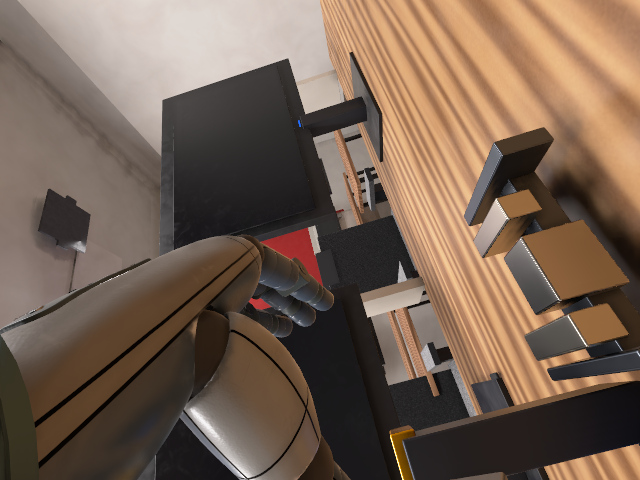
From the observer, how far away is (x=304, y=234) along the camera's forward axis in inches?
154.05

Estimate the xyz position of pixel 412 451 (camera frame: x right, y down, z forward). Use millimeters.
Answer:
(69, 157, 237)

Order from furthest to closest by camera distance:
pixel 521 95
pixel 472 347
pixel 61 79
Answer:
pixel 61 79, pixel 472 347, pixel 521 95

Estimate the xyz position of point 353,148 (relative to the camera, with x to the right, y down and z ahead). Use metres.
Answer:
(0.481, -1.315, 4.590)

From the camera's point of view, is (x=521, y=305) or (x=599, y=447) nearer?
(x=599, y=447)

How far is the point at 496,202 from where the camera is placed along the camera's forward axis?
262 mm

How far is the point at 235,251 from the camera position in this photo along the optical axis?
10.9 centimetres

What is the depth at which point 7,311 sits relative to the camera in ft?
7.414

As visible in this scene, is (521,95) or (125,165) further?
(125,165)

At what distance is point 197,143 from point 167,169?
0.130 m

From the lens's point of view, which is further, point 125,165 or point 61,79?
point 125,165

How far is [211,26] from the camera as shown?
2978 mm

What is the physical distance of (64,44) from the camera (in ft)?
9.312

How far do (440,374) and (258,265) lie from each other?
1.951 metres

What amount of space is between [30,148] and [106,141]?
116.0 centimetres

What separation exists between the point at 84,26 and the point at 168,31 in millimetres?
670

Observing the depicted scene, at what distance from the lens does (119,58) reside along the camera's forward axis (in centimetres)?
303.3

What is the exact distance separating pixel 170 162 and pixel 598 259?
111.9 centimetres

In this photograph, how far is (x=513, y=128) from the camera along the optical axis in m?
0.341

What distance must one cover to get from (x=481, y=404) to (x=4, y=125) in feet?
12.442

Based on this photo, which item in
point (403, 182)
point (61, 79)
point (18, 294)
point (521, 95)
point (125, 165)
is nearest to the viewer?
point (521, 95)

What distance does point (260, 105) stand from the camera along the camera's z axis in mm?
1096

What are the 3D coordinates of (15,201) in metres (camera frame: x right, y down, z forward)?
(-2.435, -0.308, 2.554)
